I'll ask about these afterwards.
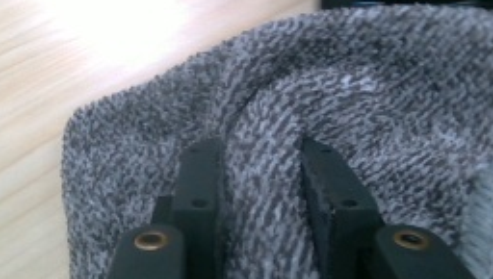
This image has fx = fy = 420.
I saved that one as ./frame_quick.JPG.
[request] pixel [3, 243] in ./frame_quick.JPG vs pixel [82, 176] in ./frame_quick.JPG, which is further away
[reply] pixel [3, 243] in ./frame_quick.JPG
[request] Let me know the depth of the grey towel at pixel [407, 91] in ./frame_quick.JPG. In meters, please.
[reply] 0.098
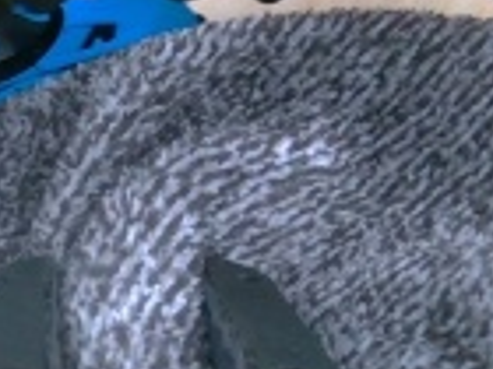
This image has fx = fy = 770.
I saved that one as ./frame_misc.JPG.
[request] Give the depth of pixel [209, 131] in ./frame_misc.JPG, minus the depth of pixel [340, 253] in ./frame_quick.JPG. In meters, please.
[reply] 0.028
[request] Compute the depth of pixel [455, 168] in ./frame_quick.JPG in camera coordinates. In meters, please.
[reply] 0.090
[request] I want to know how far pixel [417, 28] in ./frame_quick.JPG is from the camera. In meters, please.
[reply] 0.098
